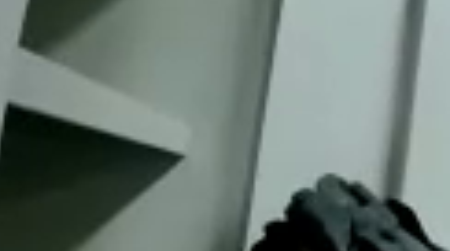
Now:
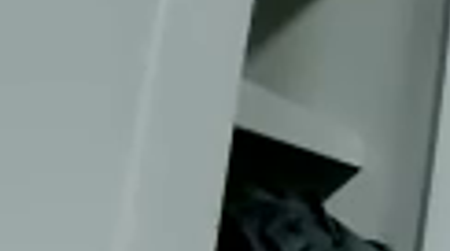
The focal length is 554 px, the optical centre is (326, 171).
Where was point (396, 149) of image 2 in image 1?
[221, 139]
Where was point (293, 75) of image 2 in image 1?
[113, 59]
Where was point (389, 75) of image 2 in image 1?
[215, 62]
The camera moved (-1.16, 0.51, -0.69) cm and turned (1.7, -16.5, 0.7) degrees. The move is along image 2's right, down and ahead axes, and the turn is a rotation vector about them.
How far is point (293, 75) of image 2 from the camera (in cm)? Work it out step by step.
Same point in image 1: (113, 59)
Lens distortion: too large to triangulate
Depth: about 42.1 cm
